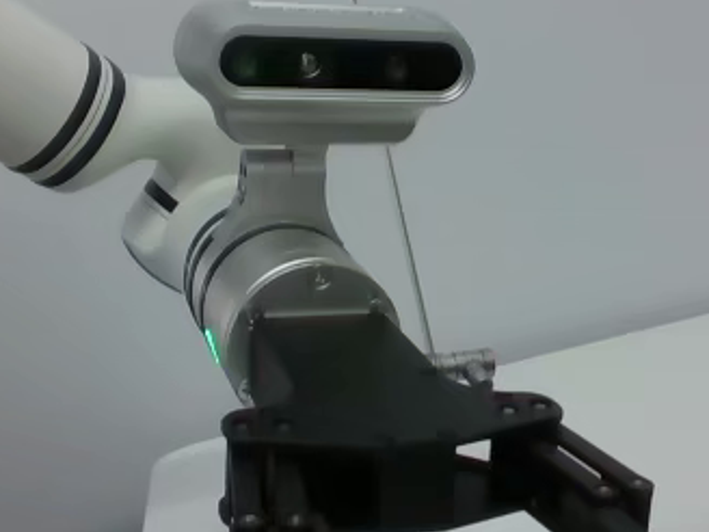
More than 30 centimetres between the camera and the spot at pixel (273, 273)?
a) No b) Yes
b) Yes

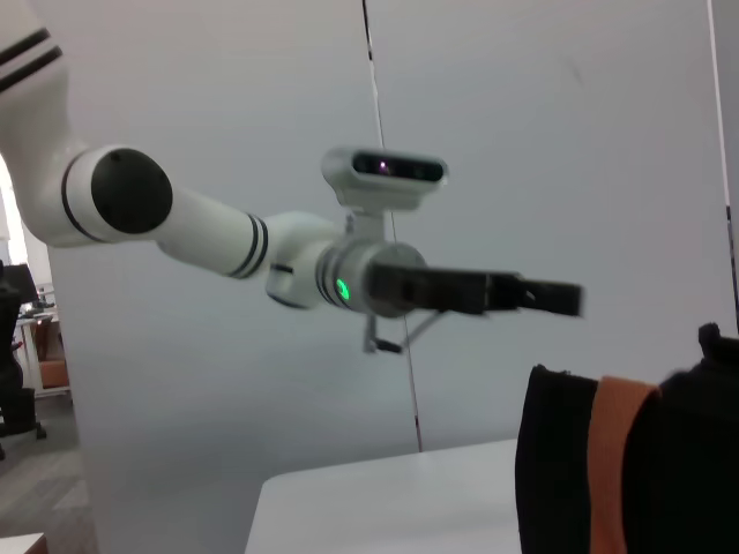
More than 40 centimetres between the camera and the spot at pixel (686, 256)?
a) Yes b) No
a) Yes

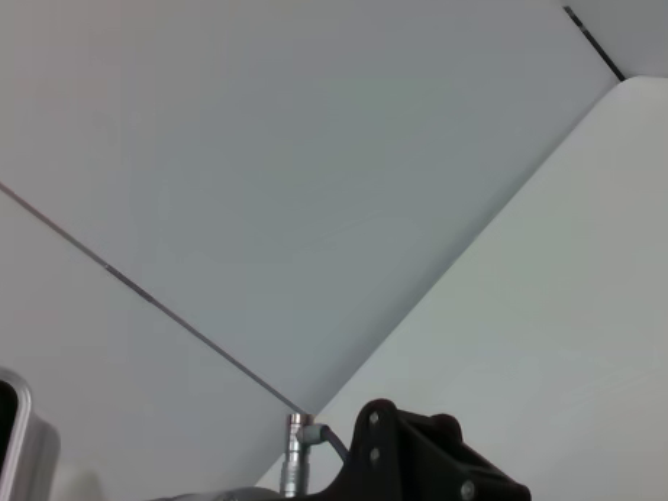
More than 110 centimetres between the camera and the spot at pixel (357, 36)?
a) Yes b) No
b) No

